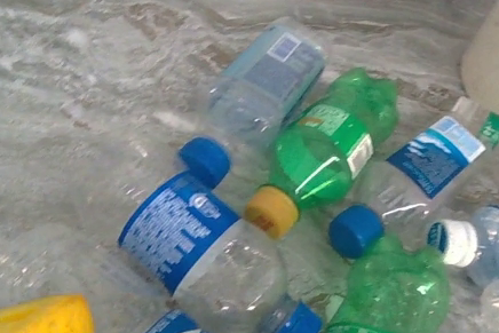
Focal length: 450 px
1. Measuring in pixels up from the bottom edge of the photo, is the green bottle @ 321,153 at a greater height than the barcode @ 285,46?
No
2. With y measured upward from the image's bottom edge, which of the barcode or the green bottle @ 321,153 comes first when sorting by y ascending?
The green bottle
